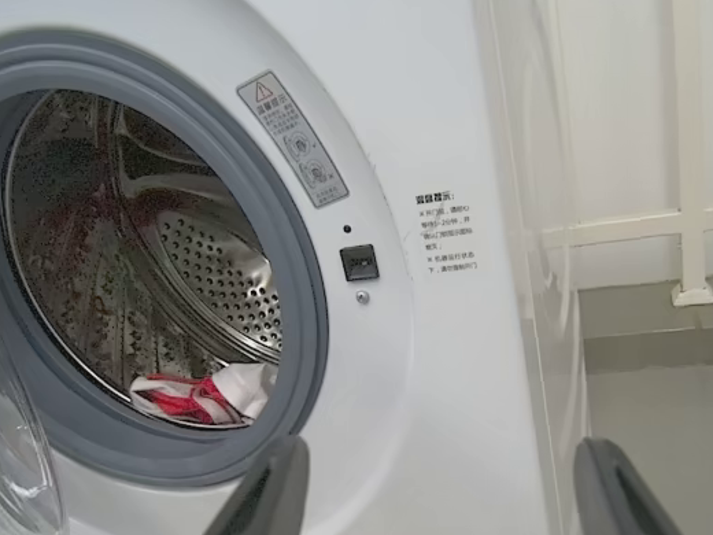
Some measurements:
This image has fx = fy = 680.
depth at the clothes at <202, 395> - 621 mm
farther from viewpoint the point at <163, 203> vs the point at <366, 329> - the point at <163, 203>
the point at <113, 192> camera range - 804 mm
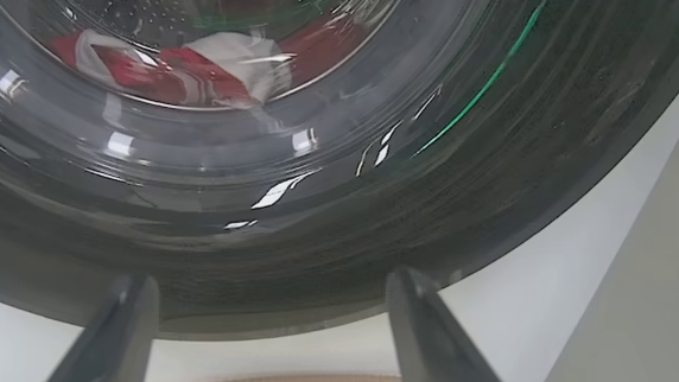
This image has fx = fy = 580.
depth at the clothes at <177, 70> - 379 mm
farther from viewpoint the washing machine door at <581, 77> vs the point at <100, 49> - the point at <100, 49>
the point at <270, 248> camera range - 348 mm
